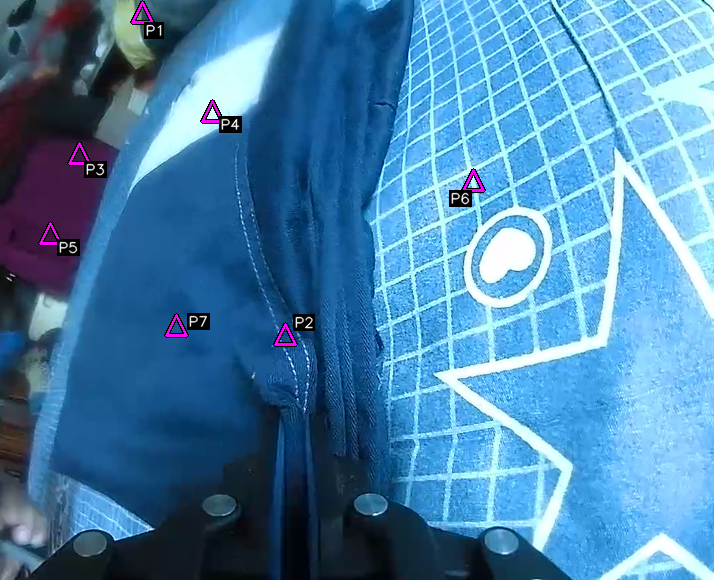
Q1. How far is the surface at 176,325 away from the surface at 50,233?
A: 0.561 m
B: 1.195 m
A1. B

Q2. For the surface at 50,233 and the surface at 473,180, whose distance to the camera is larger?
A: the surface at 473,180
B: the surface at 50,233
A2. B

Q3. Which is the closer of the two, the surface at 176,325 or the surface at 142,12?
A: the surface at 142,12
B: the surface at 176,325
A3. B

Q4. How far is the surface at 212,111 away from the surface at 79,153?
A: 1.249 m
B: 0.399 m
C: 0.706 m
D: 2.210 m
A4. A

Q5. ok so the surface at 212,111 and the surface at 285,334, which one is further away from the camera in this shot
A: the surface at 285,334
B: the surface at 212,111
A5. B

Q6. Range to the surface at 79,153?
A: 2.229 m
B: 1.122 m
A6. B

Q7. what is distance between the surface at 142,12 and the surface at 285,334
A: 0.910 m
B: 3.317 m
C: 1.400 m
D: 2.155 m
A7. C

